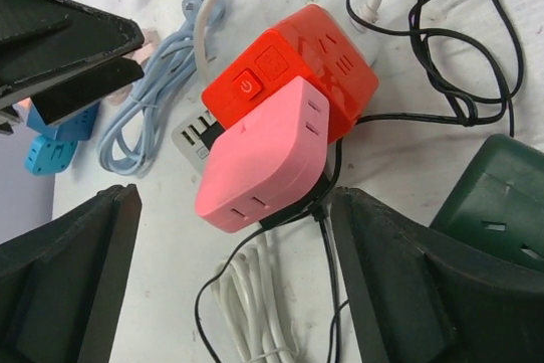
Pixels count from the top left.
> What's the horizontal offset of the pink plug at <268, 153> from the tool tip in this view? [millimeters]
right 13
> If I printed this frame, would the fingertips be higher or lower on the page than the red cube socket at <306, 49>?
lower
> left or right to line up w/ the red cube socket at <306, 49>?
right
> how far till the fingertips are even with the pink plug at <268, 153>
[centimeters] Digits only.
2.4
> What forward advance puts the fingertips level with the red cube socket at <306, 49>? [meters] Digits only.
0.079
